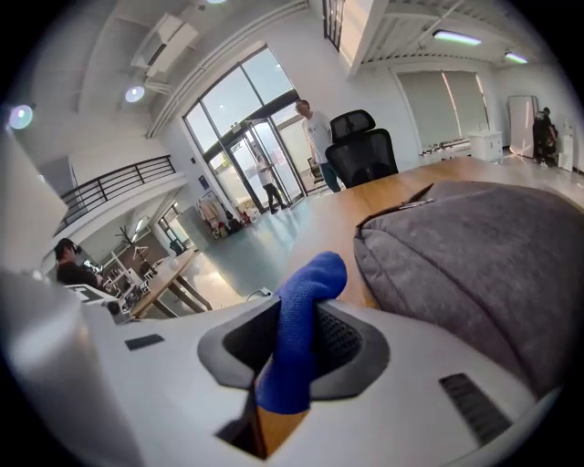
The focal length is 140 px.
Input: Say how much deeper point (413, 201) sits than the cloth at (297, 338). Give it in feet.
Output: 0.6 ft
Input: quick check: point (265, 287) or point (358, 275) closer to cam?
Output: point (358, 275)
Input: In this picture, how far from the camera is point (194, 306)? Give it in feet.
Output: 3.9 ft
Input: please estimate depth for point (397, 160)
Give it in feet.
Output: 8.8 ft
Input: Give me the range from the camera to point (314, 192). Give it in feet.
Output: 12.9 ft
Input: distance from camera to point (401, 132)? Give it in feet.
Output: 7.6 ft
Input: Estimate the true distance between the cloth at (297, 338) and point (397, 160). Give it in feet.
Output: 13.4 ft
